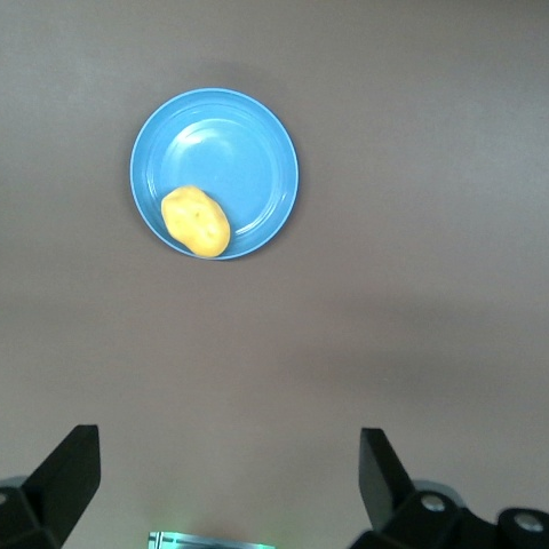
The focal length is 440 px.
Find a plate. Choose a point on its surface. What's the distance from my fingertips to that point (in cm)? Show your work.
Where the fingertips would meet: pixel (233, 437), depth: about 16.4 cm
Plate: pixel (237, 142), depth: about 53.2 cm
Forward = object depth - fingertip depth = 53.2 - 16.4 = 36.8 cm
Right of the fingertips: about -2.0 cm
Down from the fingertips: about -22.1 cm
Total distance = sqrt(forward^2 + right^2 + down^2) = sqrt(36.8^2 + (-2.0)^2 + (-22.1)^2) = 43.0 cm
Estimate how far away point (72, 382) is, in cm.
60.5
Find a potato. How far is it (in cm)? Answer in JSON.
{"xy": [196, 221], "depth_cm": 50.6}
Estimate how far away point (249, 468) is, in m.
0.640
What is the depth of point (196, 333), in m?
0.591
